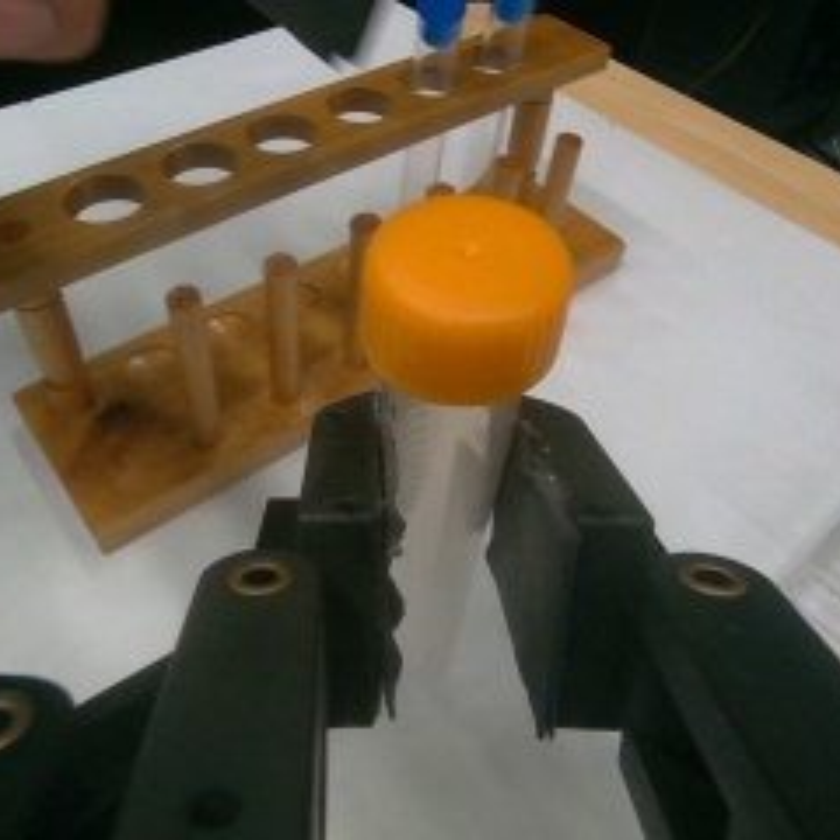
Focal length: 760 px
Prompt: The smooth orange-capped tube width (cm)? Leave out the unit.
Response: 1.6

